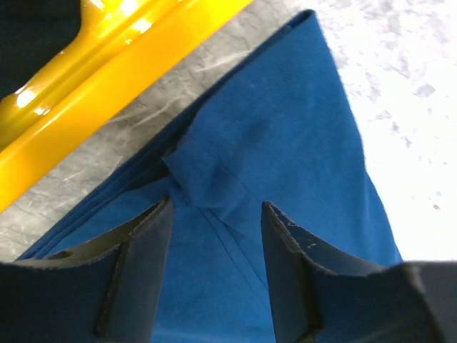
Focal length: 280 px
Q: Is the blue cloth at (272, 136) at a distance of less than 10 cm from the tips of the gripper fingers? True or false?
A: True.
